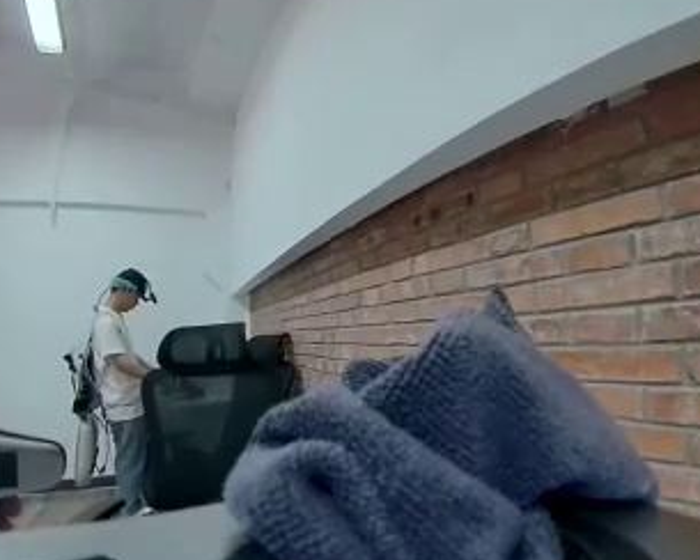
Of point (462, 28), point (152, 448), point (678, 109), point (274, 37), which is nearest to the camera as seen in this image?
point (678, 109)

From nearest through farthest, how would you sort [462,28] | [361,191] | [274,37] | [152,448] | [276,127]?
[462,28]
[361,191]
[152,448]
[276,127]
[274,37]

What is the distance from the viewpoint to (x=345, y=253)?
127.9 cm

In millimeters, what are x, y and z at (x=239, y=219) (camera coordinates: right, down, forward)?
(-804, -436, 2572)

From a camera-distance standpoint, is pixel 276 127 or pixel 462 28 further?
pixel 276 127

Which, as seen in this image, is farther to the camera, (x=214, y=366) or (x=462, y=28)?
(x=214, y=366)

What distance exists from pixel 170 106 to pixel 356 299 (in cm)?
293.6

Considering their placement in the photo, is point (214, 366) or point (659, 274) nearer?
point (659, 274)

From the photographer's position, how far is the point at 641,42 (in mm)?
273

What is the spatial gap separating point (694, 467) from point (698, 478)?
0.061 ft

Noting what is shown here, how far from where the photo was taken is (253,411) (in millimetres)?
1176

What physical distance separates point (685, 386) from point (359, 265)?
97.7cm

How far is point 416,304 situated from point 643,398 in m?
0.58

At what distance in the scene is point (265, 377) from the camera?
122.5cm

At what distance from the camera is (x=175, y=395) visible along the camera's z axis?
3.987 ft

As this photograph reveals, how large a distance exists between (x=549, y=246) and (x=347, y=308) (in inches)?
32.05

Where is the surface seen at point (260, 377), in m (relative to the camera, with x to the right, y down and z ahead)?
(-0.322, 0.337, 1.228)

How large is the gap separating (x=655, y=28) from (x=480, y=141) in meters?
0.34

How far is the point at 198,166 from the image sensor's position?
304.4cm

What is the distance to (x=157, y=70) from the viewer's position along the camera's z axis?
2.57m

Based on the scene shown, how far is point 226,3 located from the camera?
6.584 feet

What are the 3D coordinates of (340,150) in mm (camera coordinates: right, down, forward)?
(-35, -369, 985)

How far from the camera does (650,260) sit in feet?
1.21
